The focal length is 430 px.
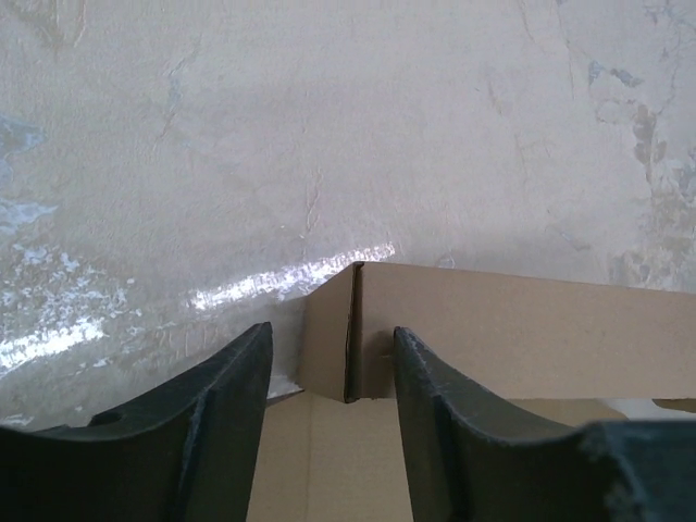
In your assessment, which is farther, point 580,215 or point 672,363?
point 580,215

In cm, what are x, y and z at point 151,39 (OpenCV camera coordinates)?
(-11.1, -12.3, 22.9)

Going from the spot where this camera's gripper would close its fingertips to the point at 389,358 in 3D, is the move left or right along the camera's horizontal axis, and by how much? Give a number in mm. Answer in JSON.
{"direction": "right", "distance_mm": 20}

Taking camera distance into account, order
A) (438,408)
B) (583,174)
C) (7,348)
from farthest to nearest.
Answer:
(583,174) → (7,348) → (438,408)

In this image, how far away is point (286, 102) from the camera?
253 millimetres

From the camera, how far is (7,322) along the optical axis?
18.7cm

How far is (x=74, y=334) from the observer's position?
0.196 meters

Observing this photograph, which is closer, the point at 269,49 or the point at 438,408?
the point at 438,408

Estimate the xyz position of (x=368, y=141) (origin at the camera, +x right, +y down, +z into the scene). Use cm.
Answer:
(0.8, -7.8, 26.9)

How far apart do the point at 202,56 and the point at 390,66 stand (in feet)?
0.396

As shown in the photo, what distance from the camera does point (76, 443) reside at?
4.1 cm

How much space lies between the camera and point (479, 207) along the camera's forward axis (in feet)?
0.964

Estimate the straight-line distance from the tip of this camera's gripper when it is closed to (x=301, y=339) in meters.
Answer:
0.090

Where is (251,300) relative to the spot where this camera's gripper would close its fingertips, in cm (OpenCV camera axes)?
(-4.7, -0.5, 8.0)

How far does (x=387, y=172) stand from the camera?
27.1 cm

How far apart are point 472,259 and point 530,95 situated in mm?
148

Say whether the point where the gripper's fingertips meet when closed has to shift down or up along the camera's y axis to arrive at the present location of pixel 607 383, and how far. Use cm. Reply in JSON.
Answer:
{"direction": "down", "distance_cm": 2.6}

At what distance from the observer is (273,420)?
221 mm

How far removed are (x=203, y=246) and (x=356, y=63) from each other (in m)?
0.154

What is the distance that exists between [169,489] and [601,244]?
35.6cm

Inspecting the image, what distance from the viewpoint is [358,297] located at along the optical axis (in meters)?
0.155

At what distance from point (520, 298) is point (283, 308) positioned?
12.4 cm

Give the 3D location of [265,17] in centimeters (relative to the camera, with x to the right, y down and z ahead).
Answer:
(-5.4, -15.0, 25.6)

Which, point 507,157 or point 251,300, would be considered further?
point 507,157

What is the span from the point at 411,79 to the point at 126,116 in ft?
0.590

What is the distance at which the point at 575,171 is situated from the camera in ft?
1.099

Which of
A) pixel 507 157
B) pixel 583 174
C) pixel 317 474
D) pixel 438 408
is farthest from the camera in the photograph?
pixel 583 174
